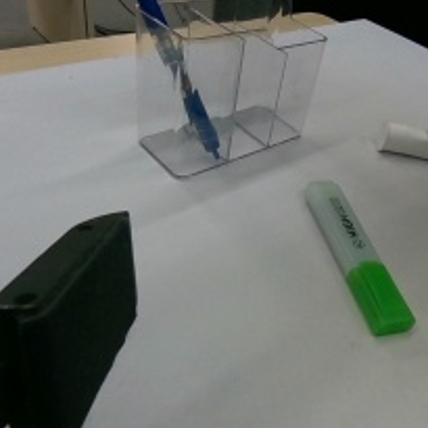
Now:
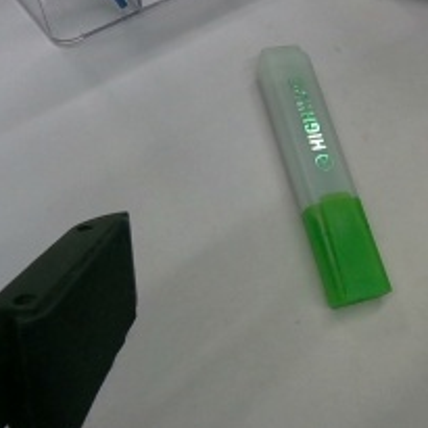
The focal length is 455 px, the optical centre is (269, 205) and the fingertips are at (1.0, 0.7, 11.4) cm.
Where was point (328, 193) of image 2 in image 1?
[364, 260]
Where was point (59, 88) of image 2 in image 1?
[178, 203]
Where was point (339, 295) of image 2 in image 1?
[379, 322]
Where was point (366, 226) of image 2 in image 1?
[392, 282]
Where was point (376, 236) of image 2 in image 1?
[400, 290]
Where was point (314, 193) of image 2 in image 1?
[354, 261]
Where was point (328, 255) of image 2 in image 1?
[368, 296]
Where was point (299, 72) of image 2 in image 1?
[335, 194]
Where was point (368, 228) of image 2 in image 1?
[393, 284]
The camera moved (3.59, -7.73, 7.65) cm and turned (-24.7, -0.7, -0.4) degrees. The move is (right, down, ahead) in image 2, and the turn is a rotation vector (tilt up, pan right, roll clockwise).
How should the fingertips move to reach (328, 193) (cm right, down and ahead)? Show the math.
Match in image 1: (364, 260)
Lens distortion: small
Corrected for the turn = (364, 260) rotated by (24.7, 0.7, 0.4) degrees = (374, 59)
Shift in y = 59 - 193 = -134 px
Pixels from centre = 59 - 205 = -146 px
Depth = (focal length * move down - pixels from centre * move ahead) / shift = (455 * (-7.73) - (-146) * 7.65) / (-134) = (-3517.15 - (-1116.9)) / (-134) = -2400.25 / (-134) = 17.9 cm
Right of the camera = (x - centre x) * depth / focal length = (328 - 269) * 17.9 / 455 = 2.3 cm
Down from the camera = (y - centre y) * depth / focal length = (193 - 205) * 17.9 / 455 = -0.5 cm
Offset = (right, down, depth) - fingertips = (2.3, -0.5, 17.9) - (1.0, 0.7, 11.4) = (1.3, -1.2, 6.5) cm
Would the fingertips close on that exact spot? no
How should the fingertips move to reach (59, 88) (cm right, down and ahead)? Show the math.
Match in image 1: (178, 203)
Lens distortion: small
Corrected for the turn = (178, 203) rotated by (24.7, 0.7, 0.4) degrees = (176, -7)
Shift in x = 176 - 59 = 117 px
Pixels from centre = 176 - 269 = -93 px
Depth = (focal length * move right - pixels from centre * move ahead) / shift = (455 * 3.59 - (-93) * 7.65) / 117 = (1633.45 - (-711.45)) / 117 = 2344.9 / 117 = 20.0 cm
Right of the camera = (x - centre x) * depth / focal length = (59 - 269) * 20.0 / 455 = -9.2 cm
Down from the camera = (y - centre y) * depth / focal length = (88 - 205) * 20.0 / 455 = -5.1 cm
Offset = (right, down, depth) - fingertips = (-9.2, -5.1, 20.0) - (1.0, 0.7, 11.4) = (-10.2, -5.8, 8.6) cm
Would the fingertips close on that exact spot? no
